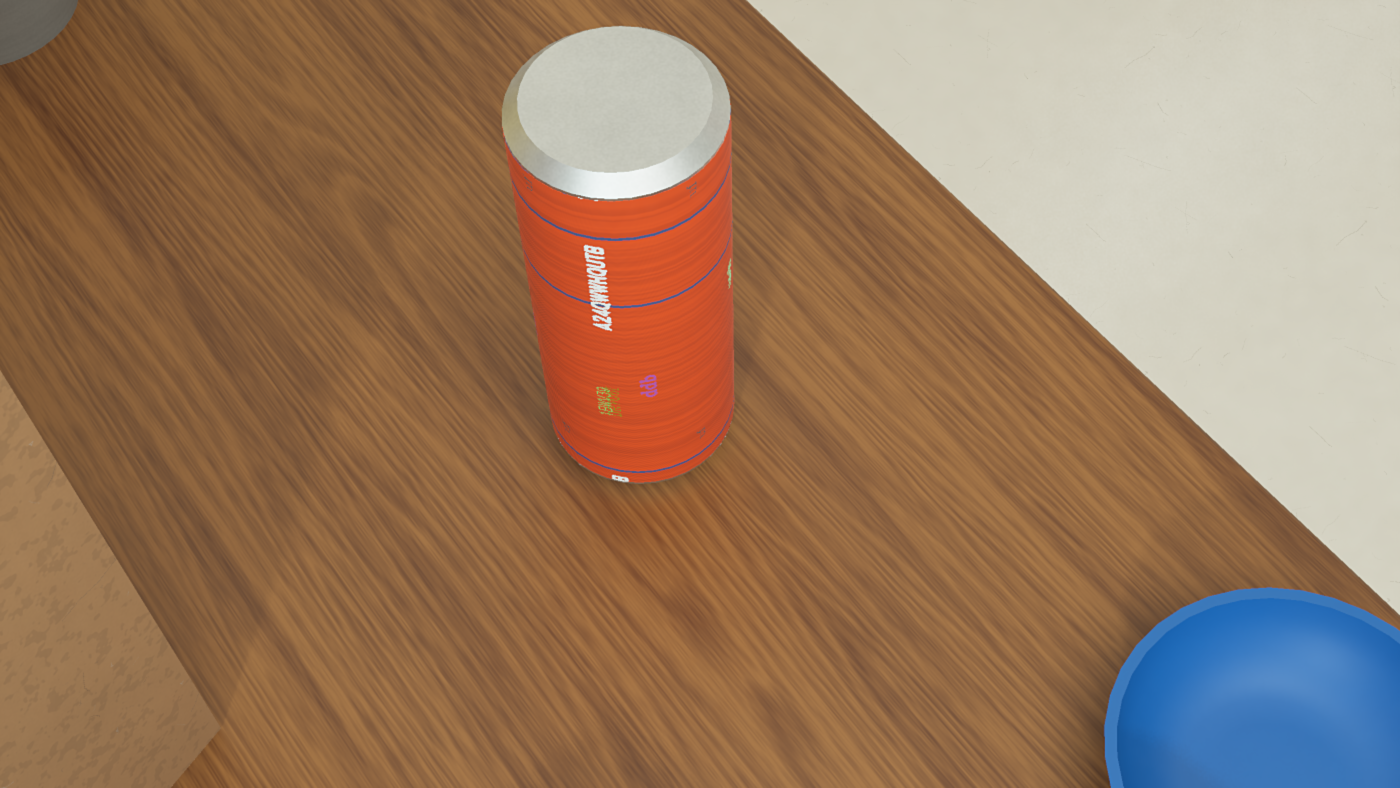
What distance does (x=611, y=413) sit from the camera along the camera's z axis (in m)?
0.481

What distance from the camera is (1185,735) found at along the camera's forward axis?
0.466 m

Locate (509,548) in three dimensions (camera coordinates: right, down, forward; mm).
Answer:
(-53, 43, 505)

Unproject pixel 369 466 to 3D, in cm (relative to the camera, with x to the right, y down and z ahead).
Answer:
(-9.5, 2.1, 52.1)

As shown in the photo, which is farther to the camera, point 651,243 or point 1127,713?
point 1127,713

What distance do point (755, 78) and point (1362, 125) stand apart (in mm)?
1318

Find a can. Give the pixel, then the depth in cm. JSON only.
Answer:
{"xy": [627, 246], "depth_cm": 42.0}

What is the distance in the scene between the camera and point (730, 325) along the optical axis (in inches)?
18.95

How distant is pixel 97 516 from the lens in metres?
0.513

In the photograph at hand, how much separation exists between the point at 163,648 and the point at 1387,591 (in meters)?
1.256

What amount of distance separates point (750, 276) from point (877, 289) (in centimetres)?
3.9

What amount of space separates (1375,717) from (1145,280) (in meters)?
1.229

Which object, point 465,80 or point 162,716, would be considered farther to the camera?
point 465,80

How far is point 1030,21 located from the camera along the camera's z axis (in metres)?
1.836

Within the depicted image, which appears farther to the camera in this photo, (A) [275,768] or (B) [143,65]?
(B) [143,65]

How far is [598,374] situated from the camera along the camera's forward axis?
46.7 cm

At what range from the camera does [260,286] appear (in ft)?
1.826

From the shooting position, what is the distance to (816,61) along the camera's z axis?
5.947 feet
